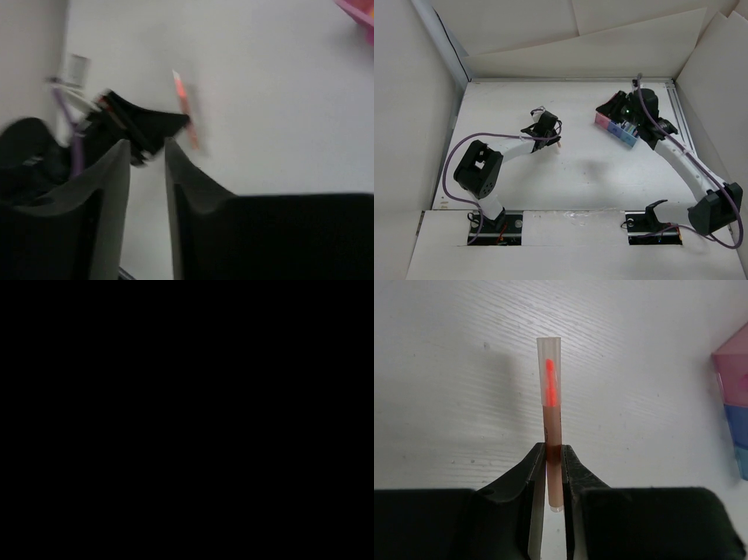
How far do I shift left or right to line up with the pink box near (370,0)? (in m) Right 0.211 meters.
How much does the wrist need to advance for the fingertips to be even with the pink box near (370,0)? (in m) ~0.175 meters.
